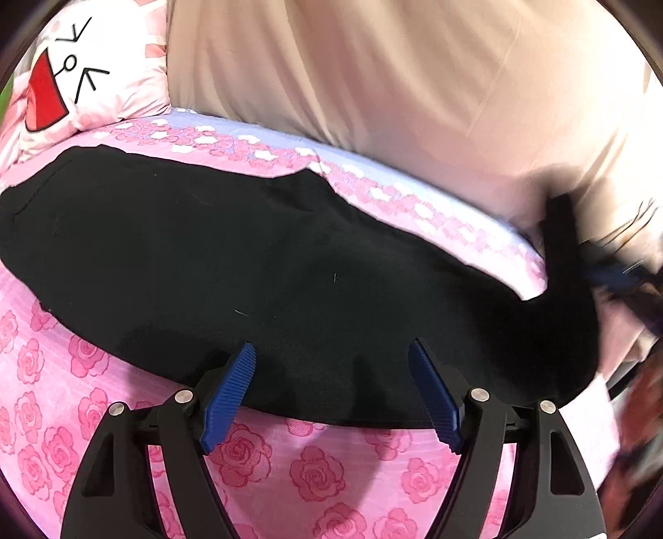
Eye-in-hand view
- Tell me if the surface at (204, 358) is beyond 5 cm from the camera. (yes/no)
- yes
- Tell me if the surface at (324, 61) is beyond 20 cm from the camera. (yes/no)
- yes
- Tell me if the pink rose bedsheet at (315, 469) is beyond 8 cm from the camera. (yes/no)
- yes
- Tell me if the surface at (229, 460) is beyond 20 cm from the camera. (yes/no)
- no
